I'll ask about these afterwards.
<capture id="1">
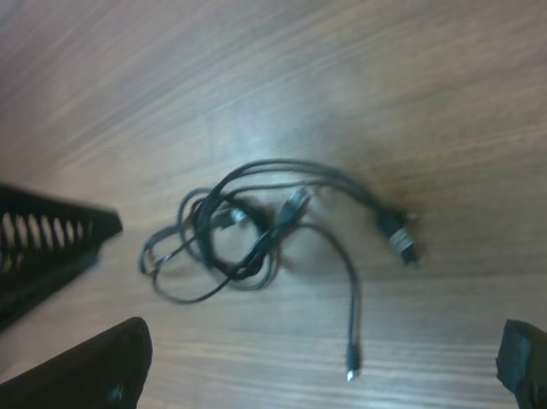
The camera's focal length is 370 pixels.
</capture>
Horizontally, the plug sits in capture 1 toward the right.
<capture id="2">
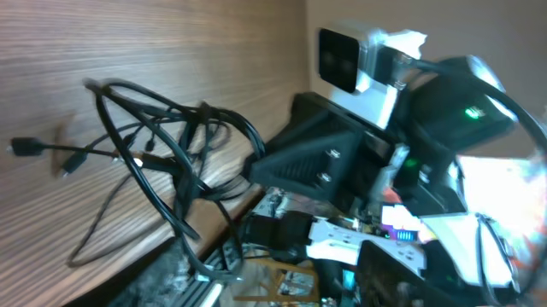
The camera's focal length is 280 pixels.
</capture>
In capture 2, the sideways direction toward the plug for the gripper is left.
